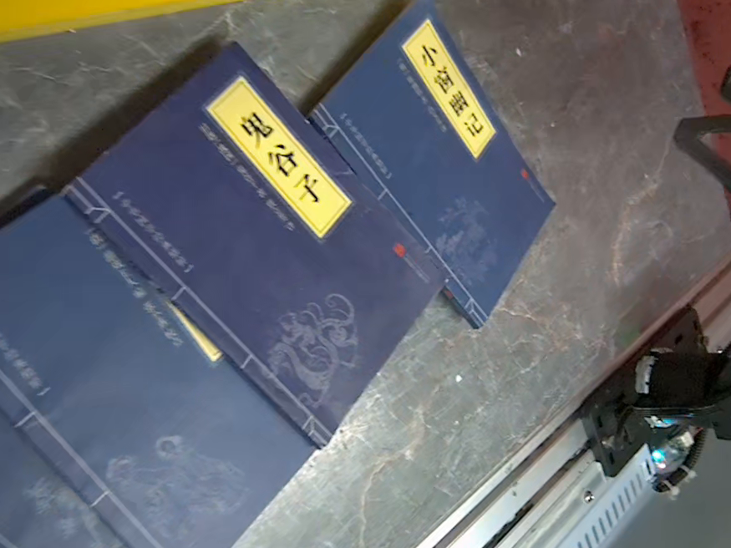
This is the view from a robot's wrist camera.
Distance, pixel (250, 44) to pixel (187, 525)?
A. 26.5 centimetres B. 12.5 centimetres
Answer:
A.
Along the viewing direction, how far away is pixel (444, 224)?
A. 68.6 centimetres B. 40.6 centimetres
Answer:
B.
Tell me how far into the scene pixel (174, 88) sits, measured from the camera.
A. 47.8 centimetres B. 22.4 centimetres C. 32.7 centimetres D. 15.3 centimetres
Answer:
C.
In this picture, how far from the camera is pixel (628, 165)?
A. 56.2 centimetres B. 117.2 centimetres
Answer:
A.
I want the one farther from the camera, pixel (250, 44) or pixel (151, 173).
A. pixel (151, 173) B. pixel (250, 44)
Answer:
B.
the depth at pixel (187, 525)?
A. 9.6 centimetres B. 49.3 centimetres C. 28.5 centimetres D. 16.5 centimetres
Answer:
C.
